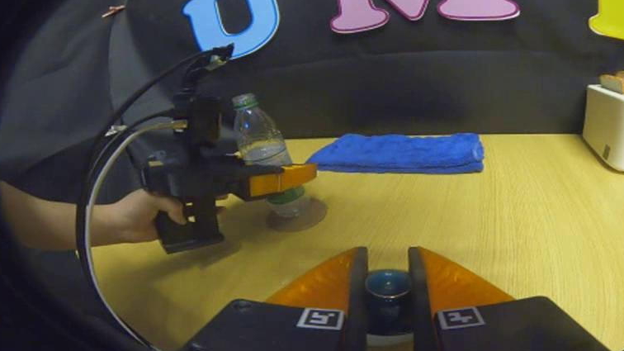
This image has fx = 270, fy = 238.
Can you tell me whether the lid @ [387, 290] or the table @ [533, 224] is closer to the camera?
[A] the table [B] the lid
-> B
Let me know the depth of the folded blue towel @ [402, 151].
[A] 0.893 meters [B] 1.629 meters [C] 0.490 meters [D] 2.971 meters
-> C
Between the point at [281, 112] and the point at [572, 72], what's closest to the camera?
[A] the point at [572, 72] [B] the point at [281, 112]
-> A
Tell me: the point at [254, 7] or the coaster @ [304, 220], which is nearer the camera?
[A] the coaster @ [304, 220] [B] the point at [254, 7]
-> A
What's the straight distance from the folded blue towel @ [402, 151] over to the table @ [533, 224]?
[A] 0.574 meters [B] 2.062 meters [C] 0.303 meters [D] 1.088 meters
-> C
Q: distance between the lid @ [387, 290] and the coaster @ [304, 220]?
[A] 0.547 meters [B] 0.297 meters
-> B
